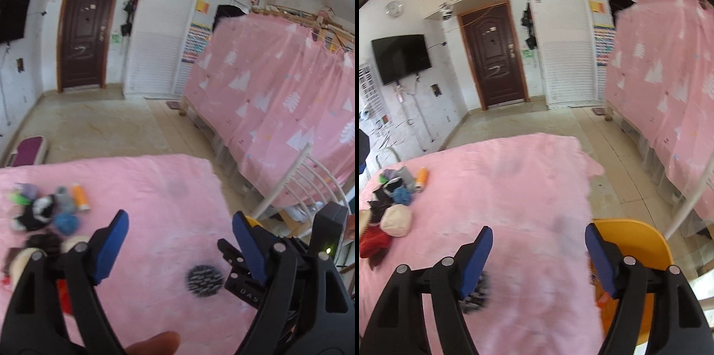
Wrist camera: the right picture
Tell me by how much the yellow bin at pixel <645, 246> is farther from the camera than the pink cloth at pixel <509, 197>. (Unit: millimetres) A rough figure will do. Just the number.

64

Tell me by how much point <500, 64> is farther from the camera than point <423, 295>. (Unit: millimetres) A rough figure will do. Just the number.

2285

Tell me by how much point <587, 87> is farther from the camera than point <485, 246>. (Unit: millimetres) A rough figure will do. Just the number.

2067

Tell me by how much point <421, 129> is farther from the camera than point <566, 296>. (Unit: millimetres) A rough figure will do. Just the number.

1416

Can you tell how far point <547, 307> is from the camera in millimetres? A rough figure will do. Just the number.

102

